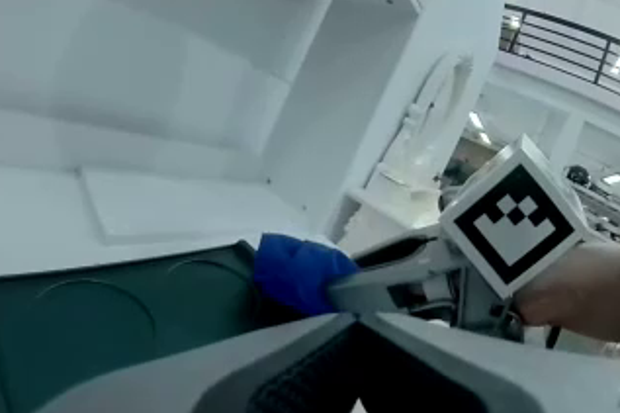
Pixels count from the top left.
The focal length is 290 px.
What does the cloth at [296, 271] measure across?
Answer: 6.6 cm, roughly.
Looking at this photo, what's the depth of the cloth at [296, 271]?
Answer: Maybe 23.0 cm.
